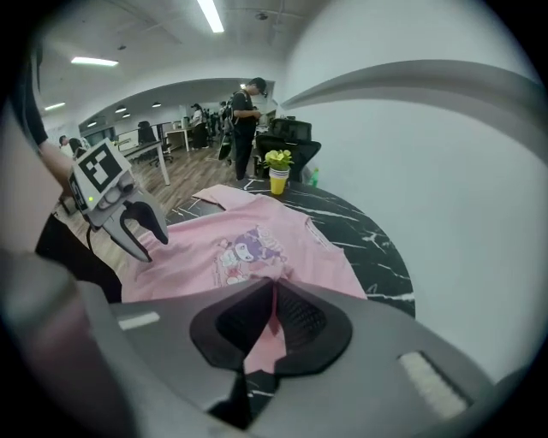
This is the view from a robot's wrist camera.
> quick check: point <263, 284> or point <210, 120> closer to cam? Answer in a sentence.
Pretty sure it's point <263, 284>.
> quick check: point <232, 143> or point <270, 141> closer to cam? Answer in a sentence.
Pretty sure it's point <270, 141>.
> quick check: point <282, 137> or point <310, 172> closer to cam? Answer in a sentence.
Pretty sure it's point <282, 137>.
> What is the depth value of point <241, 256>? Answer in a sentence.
I'd say 0.283 meters.
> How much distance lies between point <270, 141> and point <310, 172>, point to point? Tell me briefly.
Roughly 0.881 meters in a straight line.
